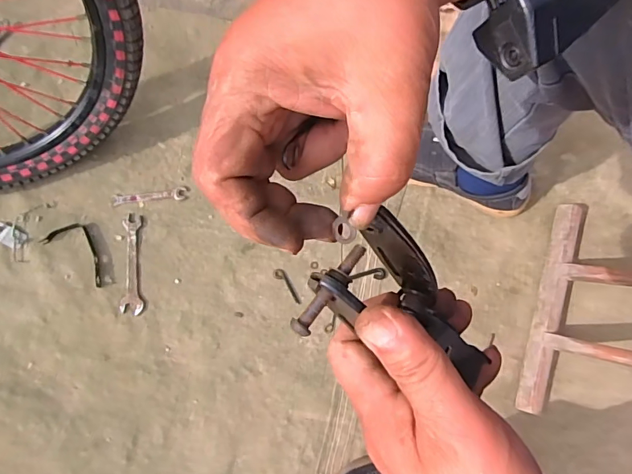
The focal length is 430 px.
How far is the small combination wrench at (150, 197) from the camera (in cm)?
67.9
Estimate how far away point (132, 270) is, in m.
0.65
